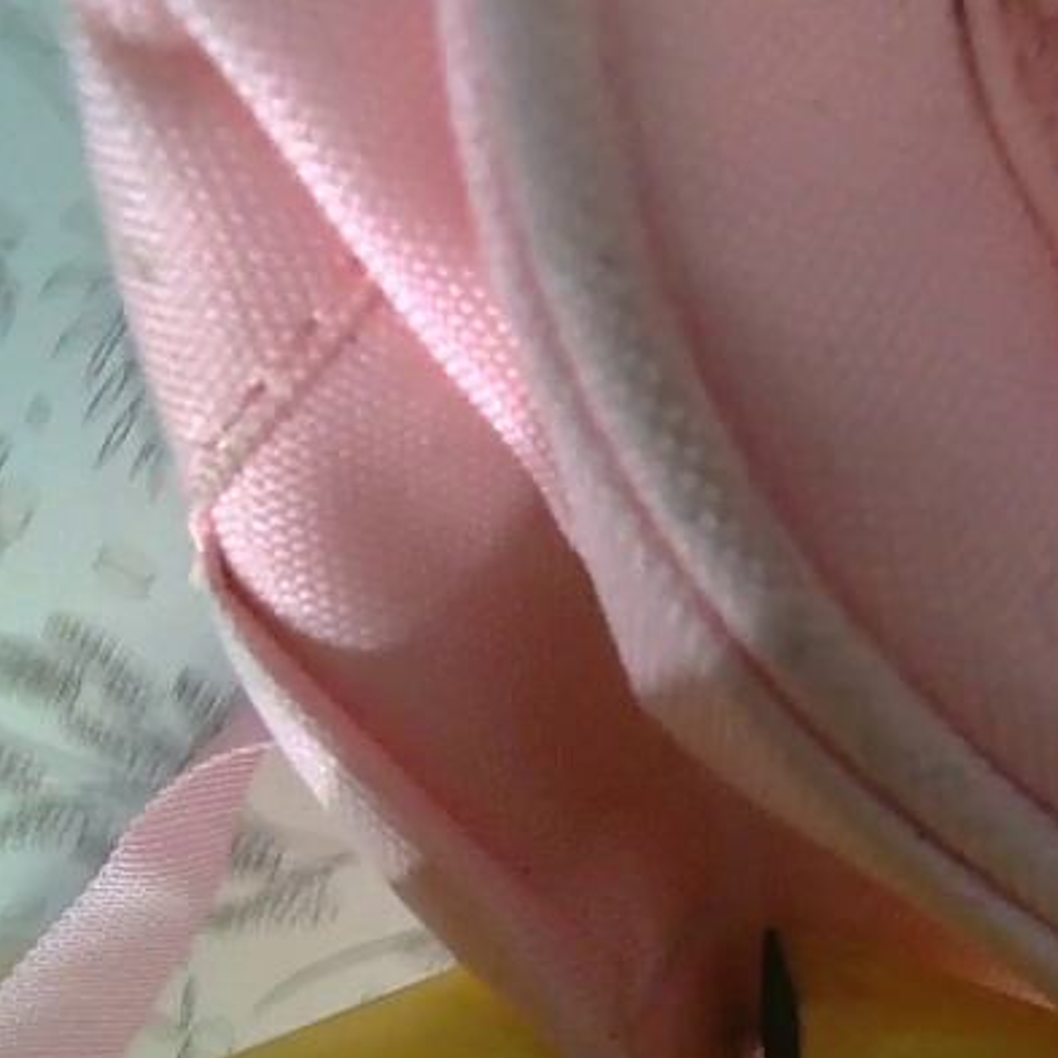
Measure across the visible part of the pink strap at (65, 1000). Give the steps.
Real span ≈ 1.9 cm
Opposite edges: (19, 967), (128, 1046)
Span in the image = √((128 − 19)² + (1046 − 967)²) = 135 px
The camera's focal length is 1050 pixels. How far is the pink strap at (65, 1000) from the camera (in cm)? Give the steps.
Distance from the camera = focal length × real span ÷ span in the image = 1050 × 1.9 ÷ 135 = 14.8 cm
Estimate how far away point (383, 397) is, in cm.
6.5
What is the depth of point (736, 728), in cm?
5.9
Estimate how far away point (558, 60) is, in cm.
5.4
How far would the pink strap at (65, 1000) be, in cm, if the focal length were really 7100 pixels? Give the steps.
Distance from the camera = focal length × real span ÷ span in the image = 7100 × 1.9 ÷ 135 = 99.9 cm
